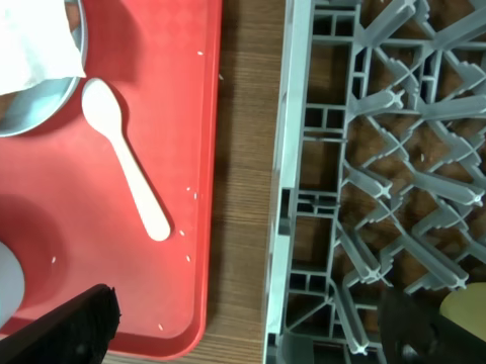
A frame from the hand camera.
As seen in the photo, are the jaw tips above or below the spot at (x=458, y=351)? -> Above.
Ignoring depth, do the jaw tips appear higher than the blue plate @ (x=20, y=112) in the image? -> No.
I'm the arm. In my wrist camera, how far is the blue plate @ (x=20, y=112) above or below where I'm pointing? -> Up by 4 mm.
